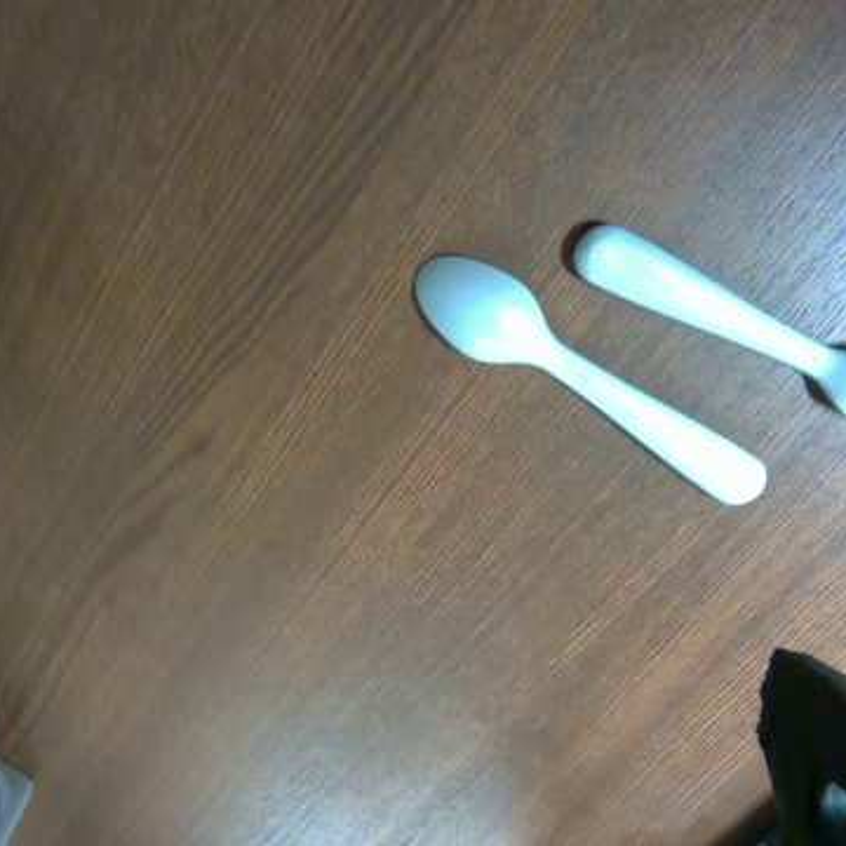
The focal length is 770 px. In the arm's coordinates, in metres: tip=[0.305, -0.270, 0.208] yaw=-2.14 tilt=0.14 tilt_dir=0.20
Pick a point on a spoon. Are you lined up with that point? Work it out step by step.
Spoon: pixel (480, 306)
Spot straight below the gripper: (412, 332)
Gap right in the picture ≈ 0.024 m
Gap up in the picture ≈ 0.012 m
Picture right, in the arm's axes = (cos(yaw), sin(yaw)) = (cos(-2.14), sin(-2.14)) = (-0.539, -0.842)
Picture up, in the arm's axes = (-sin(yaw), cos(yaw)) = (0.842, -0.539)
Move = gap right × picture right + gap up × picture up = 0.024 × (-0.539, -0.842) + 0.012 × (0.842, -0.539) = (-0.003, -0.027) m
Target = tip + move = (0.305, -0.270) + (-0.003, -0.027) = (0.302, -0.297) m
Length of the move = √((-0.003)² + (-0.027)²) = 0.027 m
Lined up (within 0.02 m)? 0.027 ≥ 0.02, so no
